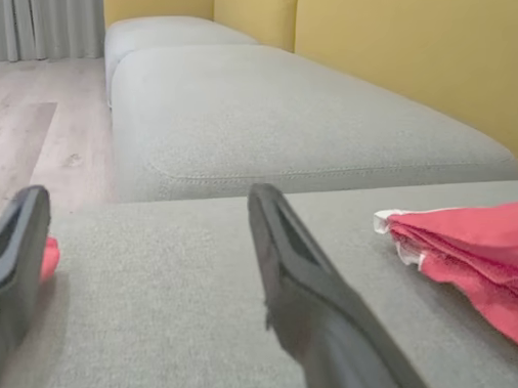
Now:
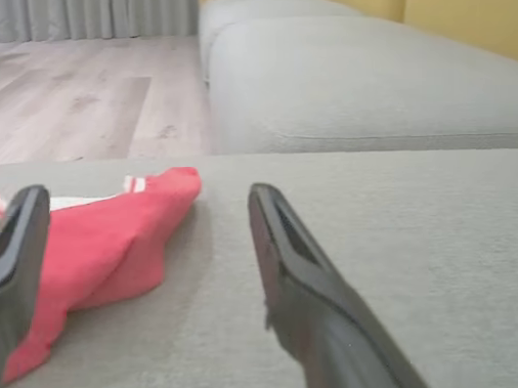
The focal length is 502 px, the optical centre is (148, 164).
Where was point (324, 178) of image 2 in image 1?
[197, 237]
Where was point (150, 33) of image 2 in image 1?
[58, 55]
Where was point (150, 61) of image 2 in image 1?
[57, 86]
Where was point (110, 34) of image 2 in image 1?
[15, 56]
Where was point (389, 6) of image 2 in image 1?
[281, 35]
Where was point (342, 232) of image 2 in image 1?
[207, 308]
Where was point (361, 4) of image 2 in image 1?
[257, 32]
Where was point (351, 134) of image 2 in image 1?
[237, 174]
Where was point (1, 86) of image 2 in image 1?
out of view
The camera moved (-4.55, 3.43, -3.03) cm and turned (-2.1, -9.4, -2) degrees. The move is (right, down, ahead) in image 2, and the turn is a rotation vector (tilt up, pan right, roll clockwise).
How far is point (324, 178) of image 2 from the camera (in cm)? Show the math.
In image 1: (197, 237)
Lens distortion: small
Without the rotation = (197, 237) rotated by (2.1, 9.4, 2) degrees = (279, 223)
Disparity in x = 279 - 324 = -45 px
Pixels from centre = 279 - 148 = 131 px
Depth = (focal length × move right - pixels from centre × move ahead) / disparity = (502 × (-4.55) - 131 × (-3.03)) / (-45) = (-2284.1 - (-396.93)) / (-45) = -1887.17 / (-45) = 41.9 cm
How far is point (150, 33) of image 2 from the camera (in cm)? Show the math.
In image 1: (58, 55)
Lens distortion: small
Without the rotation = (58, 55) rotated by (2.1, 9.4, 2) degrees = (145, 36)
Disparity in x = 145 - 150 = -5 px, too small to triangulate
Estimated depth ≈ 371.3 cm
